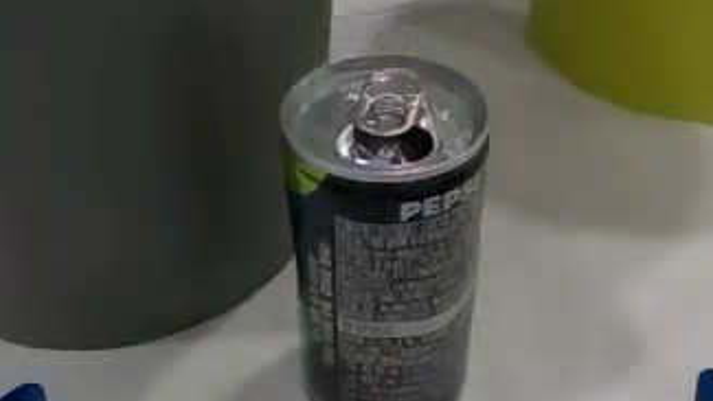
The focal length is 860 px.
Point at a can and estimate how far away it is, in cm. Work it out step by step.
Pixel: (387, 246)
Edges: (295, 246), (479, 246)
Size in pixels = 479 - 295 = 184 px
True size ≈ 4.8 cm
Depth = focal length × true size / size in pixels = 860 × 4.8 / 184 = 22.4 cm
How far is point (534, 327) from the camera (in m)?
0.292
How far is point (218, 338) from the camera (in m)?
0.288
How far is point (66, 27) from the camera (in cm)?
20.7
